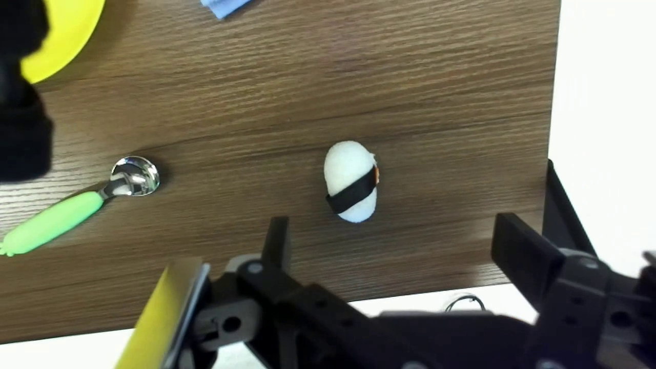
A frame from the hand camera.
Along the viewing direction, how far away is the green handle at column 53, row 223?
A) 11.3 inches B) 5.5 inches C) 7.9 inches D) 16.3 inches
A)
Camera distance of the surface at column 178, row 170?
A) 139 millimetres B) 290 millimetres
B)
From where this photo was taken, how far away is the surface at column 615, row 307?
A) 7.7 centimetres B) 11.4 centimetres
B)
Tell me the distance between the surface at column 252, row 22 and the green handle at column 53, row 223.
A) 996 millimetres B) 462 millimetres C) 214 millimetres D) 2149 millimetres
C)
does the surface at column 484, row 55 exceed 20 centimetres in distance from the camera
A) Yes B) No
A)
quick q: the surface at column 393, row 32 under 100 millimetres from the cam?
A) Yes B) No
B)
